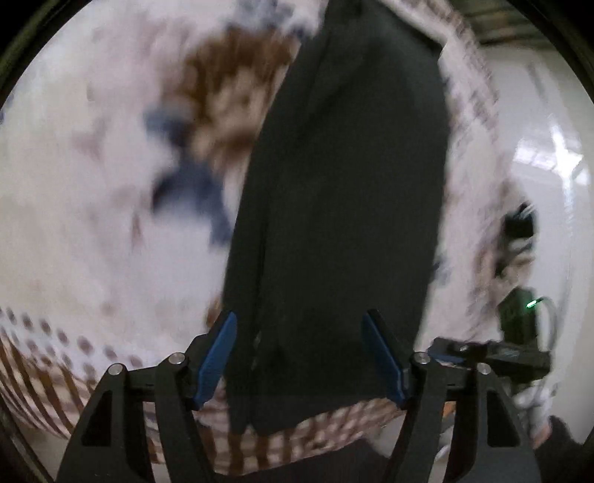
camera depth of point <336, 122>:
17 cm
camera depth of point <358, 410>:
24 cm
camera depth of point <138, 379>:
6 cm
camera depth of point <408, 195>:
23 cm
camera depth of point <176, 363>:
7 cm
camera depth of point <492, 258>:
47 cm
